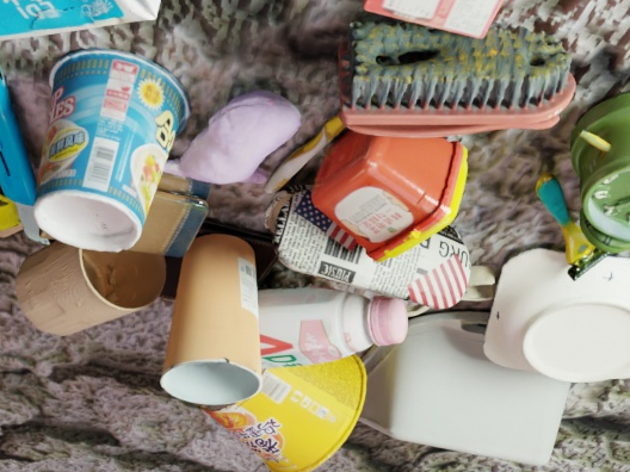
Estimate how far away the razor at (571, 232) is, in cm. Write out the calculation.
Edges: (538, 180), (595, 265)
Physical size across the view ≈ 7.7 cm
Apparent size = sqrt((595 - 538)^2 + (265 - 180)^2) = 102 px
Focal length ≈ 1090 px
Distance from the camera = focal length * physical size / apparent size = 1090 * 7.7 / 102 = 82.3 cm
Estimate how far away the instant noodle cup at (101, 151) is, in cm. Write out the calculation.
Edges: (110, 49), (111, 252)
Physical size across the view ≈ 13.7 cm
Apparent size = sqrt((111 - 110)^2 + (252 - 49)^2) = 203 px
Distance from the camera = focal length * physical size / apparent size = 1090 * 13.7 / 203 = 73.6 cm
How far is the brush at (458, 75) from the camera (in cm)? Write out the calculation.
Edges: (338, 72), (574, 90)
Physical size across the view ≈ 14.6 cm
Apparent size = sqrt((574 - 338)^2 + (90 - 72)^2) = 237 px
Distance from the camera = focal length * physical size / apparent size = 1090 * 14.6 / 237 = 67.1 cm
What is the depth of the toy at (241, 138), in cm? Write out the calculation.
Edges: (194, 179), (282, 96)
Physical size across the view ≈ 8.5 cm
Apparent size = sqrt((282 - 194)^2 + (179 - 96)^2) = 121 px
Distance from the camera = focal length * physical size / apparent size = 1090 * 8.5 / 121 = 76.6 cm
